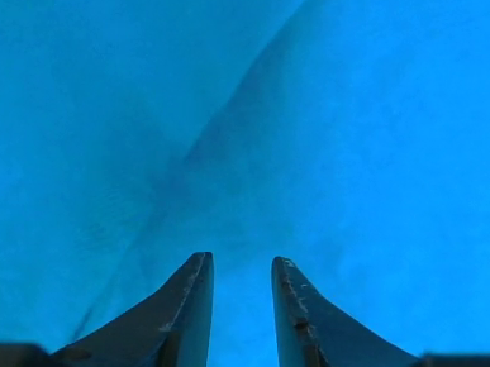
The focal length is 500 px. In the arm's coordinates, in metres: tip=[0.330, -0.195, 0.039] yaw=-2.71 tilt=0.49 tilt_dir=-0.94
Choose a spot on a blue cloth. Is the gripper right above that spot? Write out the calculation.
Blue cloth: pixel (389, 96)
Going straight down, the gripper lands at: (251, 231)
Gap right in the picture ≈ 0.041 m
Gap up in the picture ≈ 0.049 m
Picture right, in the arm's axes = (cos(yaw), sin(yaw)) = (cos(-2.71), sin(-2.71)) = (-0.908, -0.418)
Picture up, in the arm's axes = (-sin(yaw), cos(yaw)) = (0.418, -0.908)
Move = gap right · picture right + gap up · picture up = 0.041 · (-0.908, -0.418) + 0.049 · (0.418, -0.908) = (-0.017, -0.062) m
Goal = tip + move = (0.330, -0.195) + (-0.017, -0.062) = (0.313, -0.257) m
Length of the move = √((-0.017)² + (-0.062)²) = 0.064 m
Lined up (within 0.02 m)? 0.064 ≥ 0.02, so no
